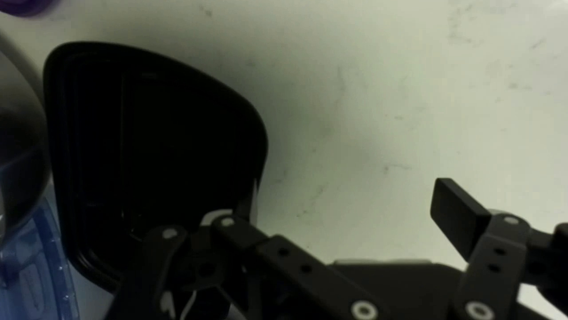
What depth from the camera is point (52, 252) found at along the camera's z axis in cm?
27.8

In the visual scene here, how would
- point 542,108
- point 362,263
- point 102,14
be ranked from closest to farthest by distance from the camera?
1. point 362,263
2. point 542,108
3. point 102,14

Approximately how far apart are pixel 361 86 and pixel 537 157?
0.12 metres

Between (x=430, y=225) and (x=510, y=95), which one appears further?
(x=430, y=225)

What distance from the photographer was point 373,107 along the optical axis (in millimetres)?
215

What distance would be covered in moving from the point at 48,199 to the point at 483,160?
0.34m

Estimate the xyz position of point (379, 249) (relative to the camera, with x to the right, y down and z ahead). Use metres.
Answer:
(0.074, 0.070, 0.260)

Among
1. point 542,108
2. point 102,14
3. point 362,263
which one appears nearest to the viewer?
point 362,263

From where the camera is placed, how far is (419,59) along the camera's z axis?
196 mm

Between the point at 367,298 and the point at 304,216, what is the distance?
0.636 feet

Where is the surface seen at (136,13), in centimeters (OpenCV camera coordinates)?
(-10.5, -10.4, 23.0)

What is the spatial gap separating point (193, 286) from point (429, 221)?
0.19 meters

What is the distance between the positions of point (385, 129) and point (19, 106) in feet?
0.82

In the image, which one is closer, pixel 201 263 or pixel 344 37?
pixel 201 263

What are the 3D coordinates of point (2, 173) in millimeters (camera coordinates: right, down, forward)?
(-180, 8, 207)

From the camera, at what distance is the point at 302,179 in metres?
0.25

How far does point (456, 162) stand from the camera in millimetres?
216

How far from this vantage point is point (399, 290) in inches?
3.36

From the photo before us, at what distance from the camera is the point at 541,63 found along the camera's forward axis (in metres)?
0.18

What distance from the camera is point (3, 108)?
0.21m

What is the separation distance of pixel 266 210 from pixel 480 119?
16.8cm

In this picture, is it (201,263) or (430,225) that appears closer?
(201,263)

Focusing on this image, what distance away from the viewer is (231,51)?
0.22 m
